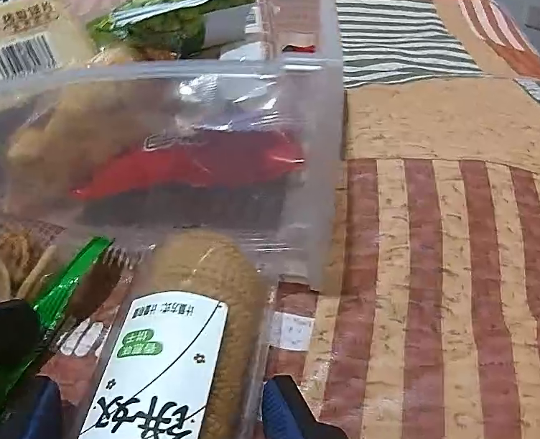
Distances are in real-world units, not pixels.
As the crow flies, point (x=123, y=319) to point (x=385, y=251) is 94mm.
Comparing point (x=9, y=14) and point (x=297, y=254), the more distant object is point (x=9, y=14).
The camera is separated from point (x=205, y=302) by 104mm.
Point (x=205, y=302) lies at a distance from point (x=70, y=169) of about 66mm.
